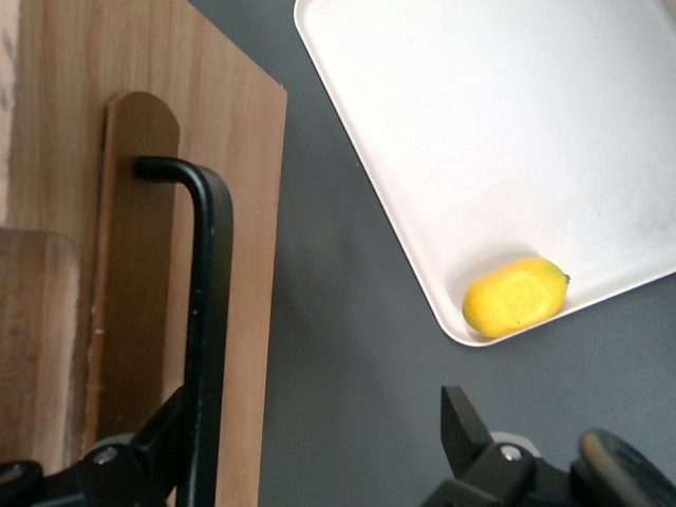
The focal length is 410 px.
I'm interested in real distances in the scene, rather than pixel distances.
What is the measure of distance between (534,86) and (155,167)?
1.068 ft

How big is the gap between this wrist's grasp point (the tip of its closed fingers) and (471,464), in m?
0.07

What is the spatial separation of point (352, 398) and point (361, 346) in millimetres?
53

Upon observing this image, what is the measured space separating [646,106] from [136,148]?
36.5 centimetres

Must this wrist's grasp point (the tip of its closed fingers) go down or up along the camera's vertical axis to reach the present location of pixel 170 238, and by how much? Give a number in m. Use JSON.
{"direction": "up", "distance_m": 0.059}

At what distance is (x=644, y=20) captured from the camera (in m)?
0.32

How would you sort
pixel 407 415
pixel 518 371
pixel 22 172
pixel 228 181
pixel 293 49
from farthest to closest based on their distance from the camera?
pixel 293 49
pixel 407 415
pixel 518 371
pixel 228 181
pixel 22 172

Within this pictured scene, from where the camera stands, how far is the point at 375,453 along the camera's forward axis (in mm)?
392

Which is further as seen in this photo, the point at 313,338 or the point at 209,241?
the point at 313,338

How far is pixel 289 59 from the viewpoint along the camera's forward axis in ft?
1.36

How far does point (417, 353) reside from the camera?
37.8cm

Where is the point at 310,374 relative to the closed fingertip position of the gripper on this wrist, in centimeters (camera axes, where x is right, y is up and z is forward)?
(-2.4, -6.9, 25.9)

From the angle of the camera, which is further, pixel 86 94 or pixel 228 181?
pixel 228 181

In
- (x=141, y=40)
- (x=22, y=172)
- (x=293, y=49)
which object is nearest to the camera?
(x=22, y=172)

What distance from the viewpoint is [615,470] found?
0.280 ft

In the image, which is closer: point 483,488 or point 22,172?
point 483,488

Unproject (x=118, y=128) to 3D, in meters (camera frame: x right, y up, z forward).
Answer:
(-0.072, 0.041, 0.130)

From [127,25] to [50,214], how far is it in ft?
0.24

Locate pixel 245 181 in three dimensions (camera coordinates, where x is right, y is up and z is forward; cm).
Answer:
(-5.0, 3.8, 20.9)

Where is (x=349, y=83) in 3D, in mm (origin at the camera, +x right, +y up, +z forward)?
(6, 164, 391)

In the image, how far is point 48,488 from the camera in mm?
96

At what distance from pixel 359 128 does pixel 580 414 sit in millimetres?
317

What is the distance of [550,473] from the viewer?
9.4 cm

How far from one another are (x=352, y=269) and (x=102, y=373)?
0.29 m

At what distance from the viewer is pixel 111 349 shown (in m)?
0.13

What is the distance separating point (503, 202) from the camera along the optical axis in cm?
35.0

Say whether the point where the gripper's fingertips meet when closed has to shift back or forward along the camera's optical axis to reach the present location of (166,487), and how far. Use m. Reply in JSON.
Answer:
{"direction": "back", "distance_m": 0.041}
